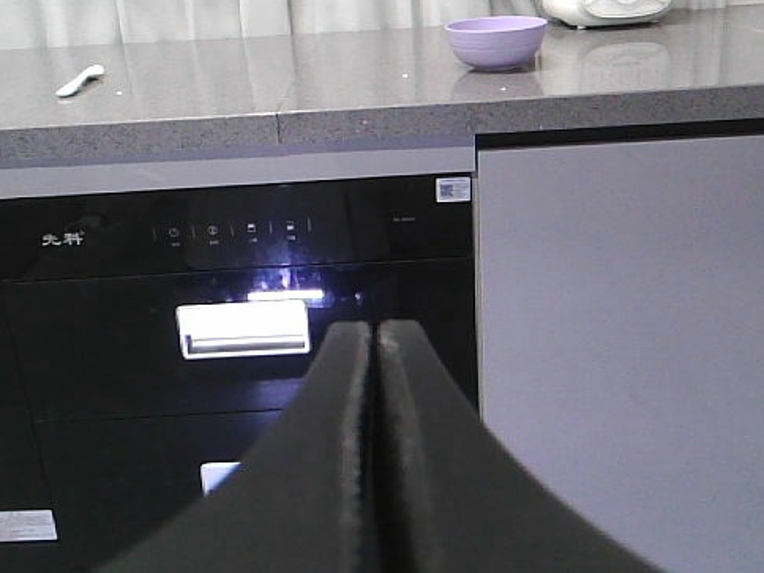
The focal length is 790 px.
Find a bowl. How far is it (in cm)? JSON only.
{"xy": [491, 43], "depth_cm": 99.5}
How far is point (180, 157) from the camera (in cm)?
92.7
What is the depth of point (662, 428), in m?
1.049
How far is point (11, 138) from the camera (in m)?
0.913
